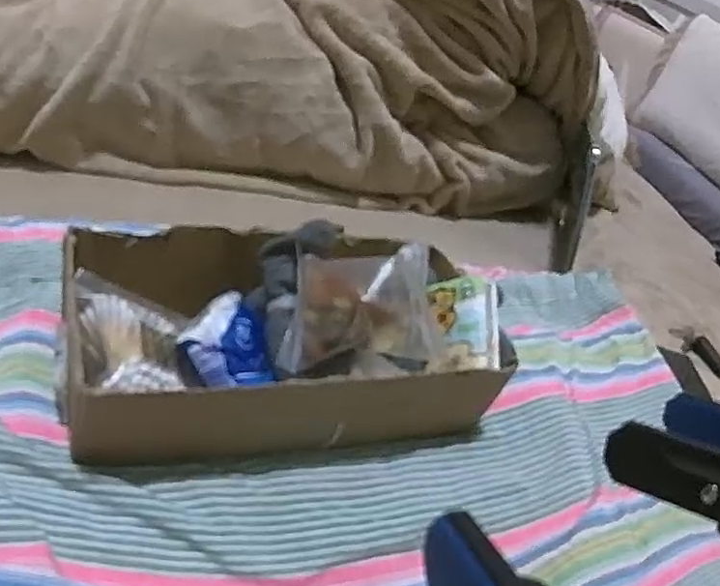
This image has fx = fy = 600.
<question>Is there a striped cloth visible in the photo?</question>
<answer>Yes, a striped cloth is visible.</answer>
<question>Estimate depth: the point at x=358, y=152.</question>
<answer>61.5 cm.</answer>
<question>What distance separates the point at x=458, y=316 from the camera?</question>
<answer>36.1 cm.</answer>
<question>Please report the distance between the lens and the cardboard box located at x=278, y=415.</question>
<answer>28.5 cm.</answer>
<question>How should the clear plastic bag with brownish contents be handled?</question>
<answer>Grip it gently and lift it slowly.</answer>
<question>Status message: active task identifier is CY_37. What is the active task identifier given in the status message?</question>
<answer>The active task identifier is CY_37.</answer>
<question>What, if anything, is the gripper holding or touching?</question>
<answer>Nothing.</answer>
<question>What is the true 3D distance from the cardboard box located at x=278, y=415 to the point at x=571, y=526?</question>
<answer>20.8 cm.</answer>
